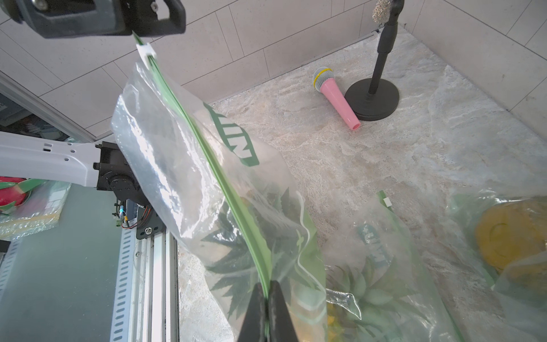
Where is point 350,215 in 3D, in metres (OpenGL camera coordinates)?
(0.161, -0.060, -0.360)

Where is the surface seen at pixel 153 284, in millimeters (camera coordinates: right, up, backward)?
(-231, -200, -399)

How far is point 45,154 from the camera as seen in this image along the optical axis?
307 millimetres

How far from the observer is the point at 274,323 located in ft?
0.212

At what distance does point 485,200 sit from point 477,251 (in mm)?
80

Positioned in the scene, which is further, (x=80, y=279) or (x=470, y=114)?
(x=80, y=279)

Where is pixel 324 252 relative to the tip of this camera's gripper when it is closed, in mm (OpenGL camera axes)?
(106, -69, -248)

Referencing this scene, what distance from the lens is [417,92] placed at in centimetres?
43.8

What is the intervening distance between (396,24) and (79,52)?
0.724 metres

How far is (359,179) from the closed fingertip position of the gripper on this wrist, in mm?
350

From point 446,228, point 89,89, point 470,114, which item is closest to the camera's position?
point 446,228

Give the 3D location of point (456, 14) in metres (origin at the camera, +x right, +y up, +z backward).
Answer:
(0.405, 0.329, -0.407)

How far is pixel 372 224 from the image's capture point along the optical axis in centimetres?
34.3

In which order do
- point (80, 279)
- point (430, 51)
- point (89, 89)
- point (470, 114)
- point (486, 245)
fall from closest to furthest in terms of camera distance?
point (486, 245)
point (470, 114)
point (80, 279)
point (430, 51)
point (89, 89)

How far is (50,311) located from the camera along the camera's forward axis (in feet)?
1.420

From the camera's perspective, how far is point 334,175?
1.320ft

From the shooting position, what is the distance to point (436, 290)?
283mm

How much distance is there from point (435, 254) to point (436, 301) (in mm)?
66

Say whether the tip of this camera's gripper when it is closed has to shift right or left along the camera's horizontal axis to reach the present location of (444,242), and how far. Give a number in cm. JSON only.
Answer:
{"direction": "right", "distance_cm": 28.7}

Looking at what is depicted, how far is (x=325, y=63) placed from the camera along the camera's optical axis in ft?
1.829

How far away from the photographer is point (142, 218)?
1.505ft

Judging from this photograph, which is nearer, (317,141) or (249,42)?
(317,141)

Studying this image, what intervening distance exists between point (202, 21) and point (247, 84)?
0.676 feet

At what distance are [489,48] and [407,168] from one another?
0.267 meters

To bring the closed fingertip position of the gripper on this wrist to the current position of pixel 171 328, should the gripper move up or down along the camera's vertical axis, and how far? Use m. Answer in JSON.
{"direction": "down", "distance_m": 0.202}

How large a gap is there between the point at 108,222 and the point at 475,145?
32.81 inches
